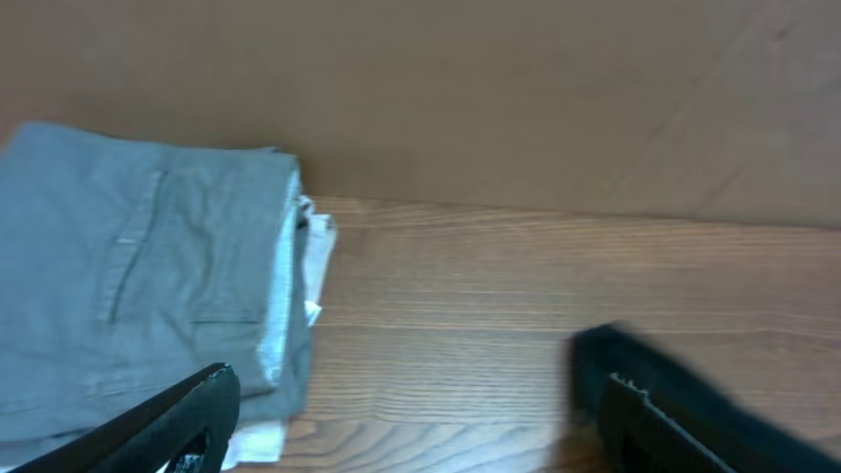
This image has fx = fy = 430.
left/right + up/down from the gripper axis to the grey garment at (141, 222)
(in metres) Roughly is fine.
The gripper should go 0.22 m to the left and 0.06 m down.

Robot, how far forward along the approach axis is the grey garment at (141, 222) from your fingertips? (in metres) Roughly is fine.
It's 0.23 m.

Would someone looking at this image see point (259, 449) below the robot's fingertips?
Yes.

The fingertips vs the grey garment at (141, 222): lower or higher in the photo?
The fingertips are lower in the photo.

